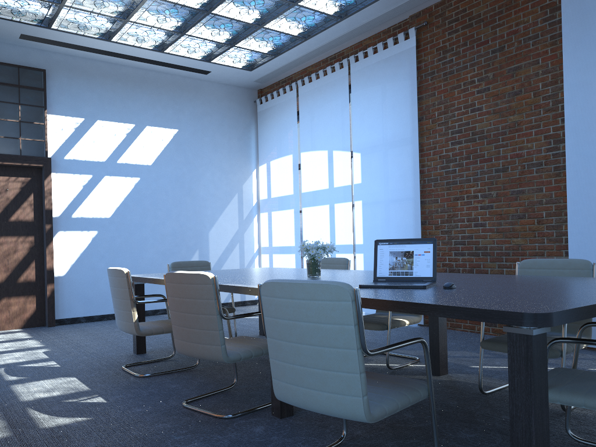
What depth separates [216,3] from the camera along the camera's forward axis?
6.23m

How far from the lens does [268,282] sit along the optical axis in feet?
7.38

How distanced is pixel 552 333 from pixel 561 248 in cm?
185

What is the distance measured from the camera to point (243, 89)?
9.47 m

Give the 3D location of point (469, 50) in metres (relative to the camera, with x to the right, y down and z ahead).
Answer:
(1.99, -2.24, 5.95)

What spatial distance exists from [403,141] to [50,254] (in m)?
5.19

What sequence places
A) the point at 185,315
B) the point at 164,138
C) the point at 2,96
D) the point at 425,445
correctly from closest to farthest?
the point at 425,445, the point at 185,315, the point at 2,96, the point at 164,138

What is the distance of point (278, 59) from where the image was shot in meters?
8.08

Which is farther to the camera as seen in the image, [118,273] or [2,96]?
[2,96]

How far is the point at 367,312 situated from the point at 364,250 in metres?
0.87

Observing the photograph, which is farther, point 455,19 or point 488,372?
point 455,19

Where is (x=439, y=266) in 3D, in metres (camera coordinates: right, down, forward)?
(1.75, 0.28, 6.36)

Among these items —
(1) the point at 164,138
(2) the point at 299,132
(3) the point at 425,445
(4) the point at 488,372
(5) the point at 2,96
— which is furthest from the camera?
(2) the point at 299,132

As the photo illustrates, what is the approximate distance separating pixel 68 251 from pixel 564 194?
21.5 ft

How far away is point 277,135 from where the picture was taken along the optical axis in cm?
900

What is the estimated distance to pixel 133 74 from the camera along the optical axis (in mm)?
8255

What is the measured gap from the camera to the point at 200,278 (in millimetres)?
3158

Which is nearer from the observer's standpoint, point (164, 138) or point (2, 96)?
point (2, 96)

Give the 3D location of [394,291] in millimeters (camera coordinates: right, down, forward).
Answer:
(507, 250, 2699)

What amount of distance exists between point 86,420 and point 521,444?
8.44 feet

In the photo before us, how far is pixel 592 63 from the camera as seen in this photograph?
15.8 ft

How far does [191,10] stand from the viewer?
21.0 feet

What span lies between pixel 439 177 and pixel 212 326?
4114mm
